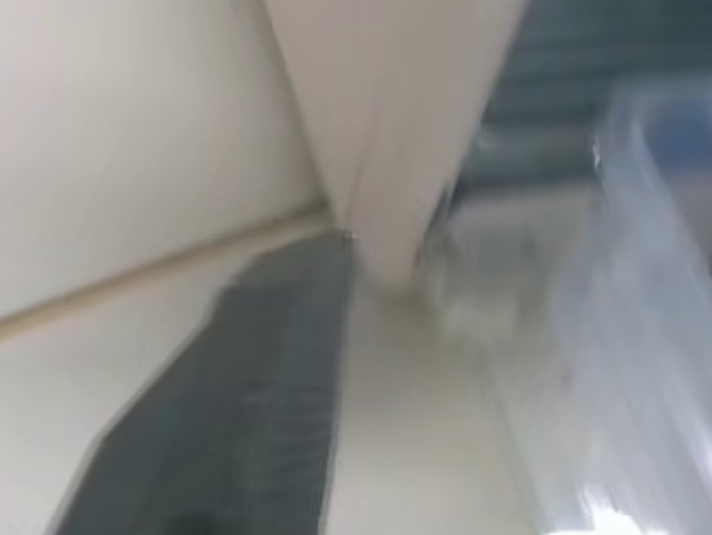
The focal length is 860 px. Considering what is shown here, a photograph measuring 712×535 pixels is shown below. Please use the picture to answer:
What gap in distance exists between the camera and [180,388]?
0.234 ft

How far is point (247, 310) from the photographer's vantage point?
0.079 meters

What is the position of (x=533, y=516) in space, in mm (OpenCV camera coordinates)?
(43, 60, 207)

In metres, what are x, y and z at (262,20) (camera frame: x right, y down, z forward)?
(-0.031, -0.083, 0.289)

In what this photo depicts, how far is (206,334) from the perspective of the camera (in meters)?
0.077

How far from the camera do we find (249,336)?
0.249 feet

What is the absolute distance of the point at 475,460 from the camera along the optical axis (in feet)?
0.701

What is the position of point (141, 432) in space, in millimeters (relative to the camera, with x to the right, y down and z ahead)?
(-16, 12, 69)

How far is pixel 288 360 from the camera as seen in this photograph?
0.074 metres

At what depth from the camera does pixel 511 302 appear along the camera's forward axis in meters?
0.231

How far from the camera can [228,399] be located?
0.229ft

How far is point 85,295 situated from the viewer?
0.763 feet
